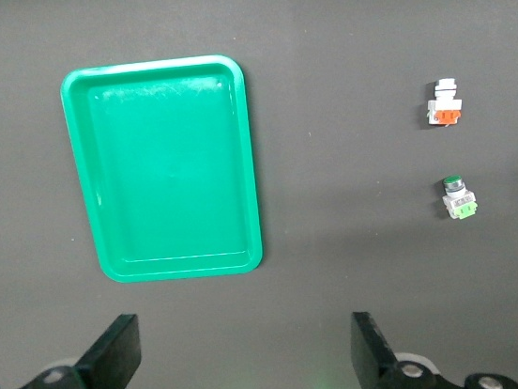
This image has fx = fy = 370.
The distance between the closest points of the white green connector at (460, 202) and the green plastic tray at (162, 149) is 286 mm.
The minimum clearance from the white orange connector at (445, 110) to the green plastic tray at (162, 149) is 262 mm.
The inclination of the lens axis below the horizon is 75 degrees.
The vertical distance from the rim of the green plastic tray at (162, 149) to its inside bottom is 29 mm.
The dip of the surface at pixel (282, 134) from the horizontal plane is 0 degrees.
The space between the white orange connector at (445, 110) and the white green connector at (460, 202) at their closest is 81 mm.
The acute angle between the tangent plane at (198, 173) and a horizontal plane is 0 degrees.
